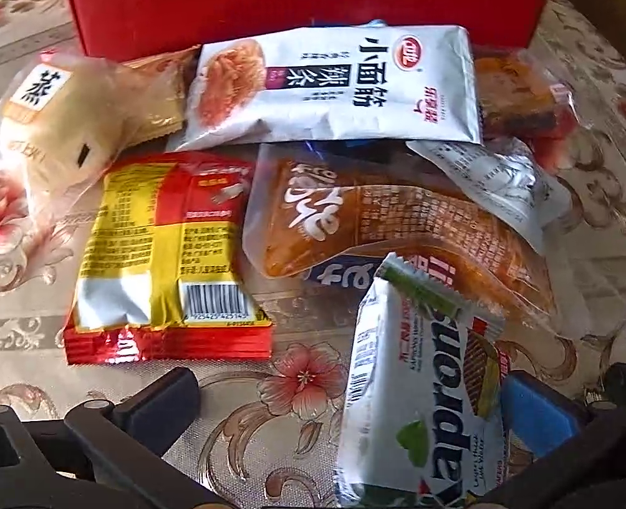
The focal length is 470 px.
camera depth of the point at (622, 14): 16.7 in
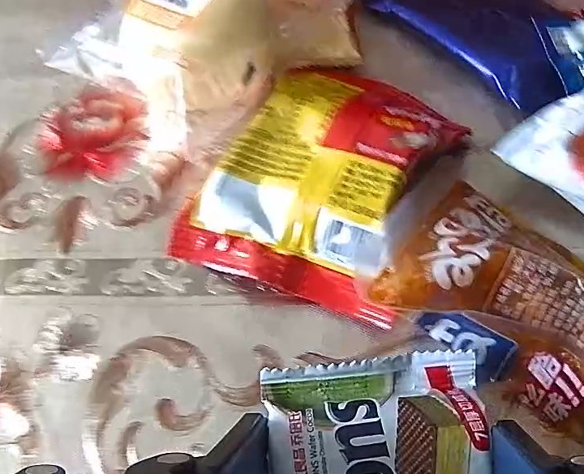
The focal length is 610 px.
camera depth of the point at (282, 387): 5.7 in
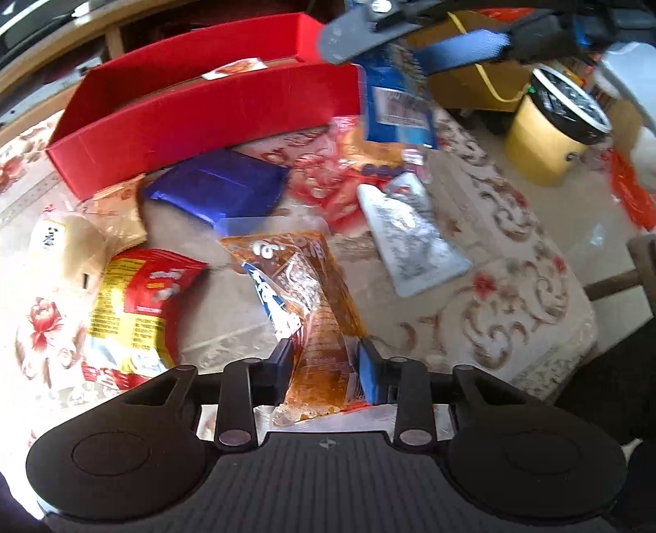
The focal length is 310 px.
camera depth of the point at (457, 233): 9.0 in
